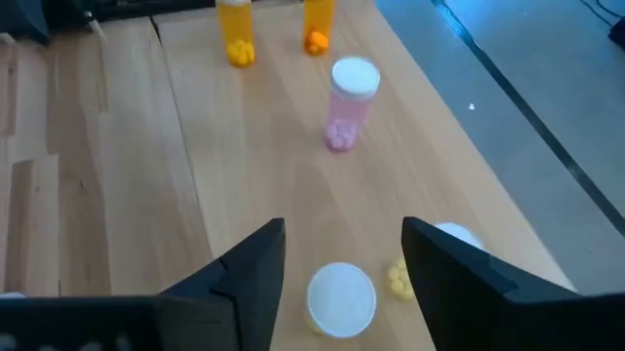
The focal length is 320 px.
Which way would a fan aimed from the yellow bottle at [230, 27] at the pink bottle at [354, 71] push the air, left or right as seen by the camera?
(a) right
(b) left
a
On a slide of this picture viewed from its reverse side, which way from the pink bottle at [354, 71] is the yellow bottle at [230, 27], right or left?
(a) left
(b) right
b
